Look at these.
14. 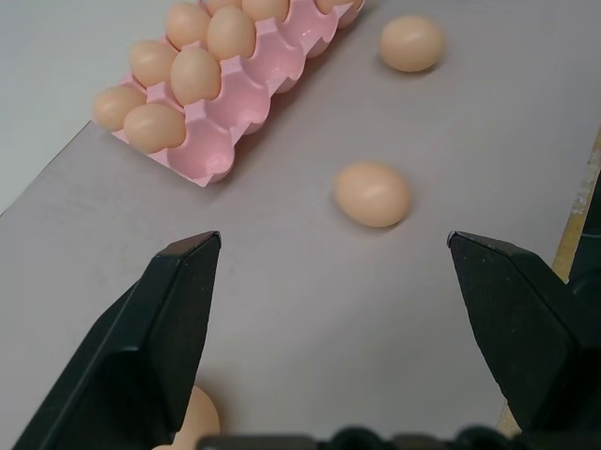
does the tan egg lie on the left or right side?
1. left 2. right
1
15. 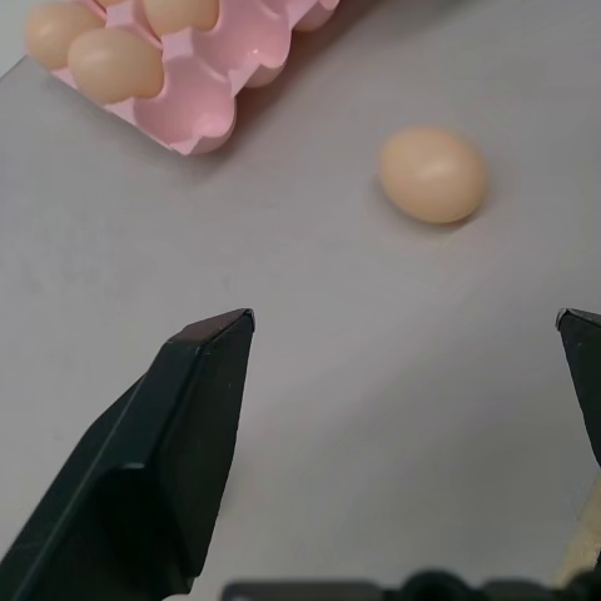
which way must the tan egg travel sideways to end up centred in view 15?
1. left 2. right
1
